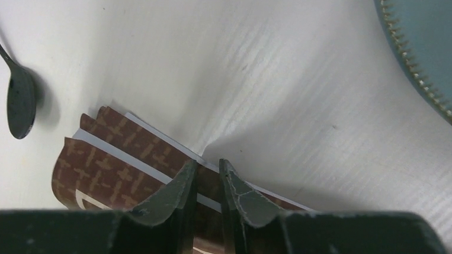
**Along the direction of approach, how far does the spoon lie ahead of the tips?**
About 0.063 metres.

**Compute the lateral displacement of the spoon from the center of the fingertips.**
Roughly 0.135 metres left for the spoon.

